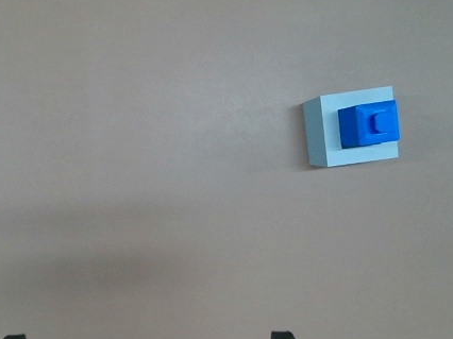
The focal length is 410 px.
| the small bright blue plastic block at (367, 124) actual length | 0.069 meters. |
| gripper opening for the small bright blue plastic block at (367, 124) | 0.044 meters. |
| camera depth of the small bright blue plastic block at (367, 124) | 0.457 meters. |
